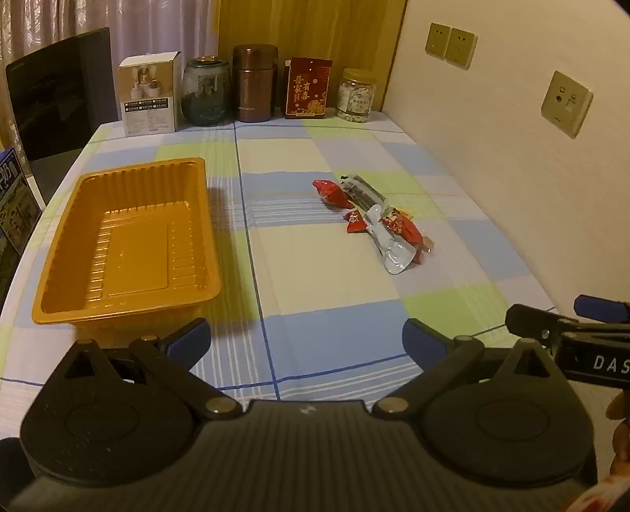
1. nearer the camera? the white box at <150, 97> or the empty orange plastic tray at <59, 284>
empty orange plastic tray
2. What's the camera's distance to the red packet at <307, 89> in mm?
656
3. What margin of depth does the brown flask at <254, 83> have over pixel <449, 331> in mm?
285
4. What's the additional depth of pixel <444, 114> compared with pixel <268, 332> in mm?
286
